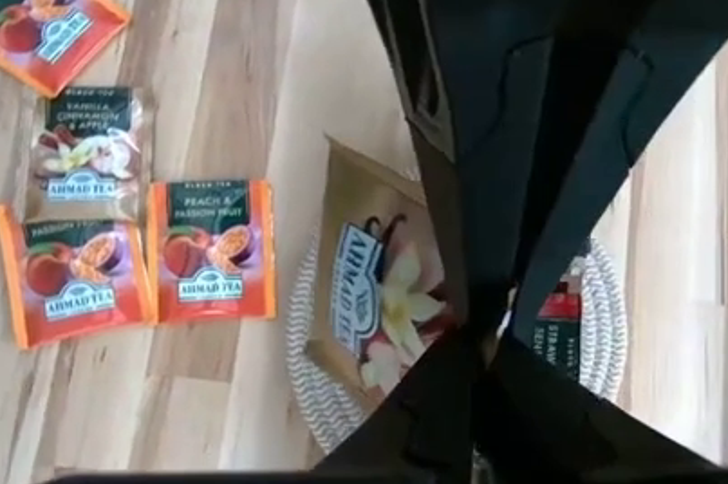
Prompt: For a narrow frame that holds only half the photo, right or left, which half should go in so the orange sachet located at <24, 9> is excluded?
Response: right

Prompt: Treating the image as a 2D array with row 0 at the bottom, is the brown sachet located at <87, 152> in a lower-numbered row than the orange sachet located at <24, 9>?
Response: yes

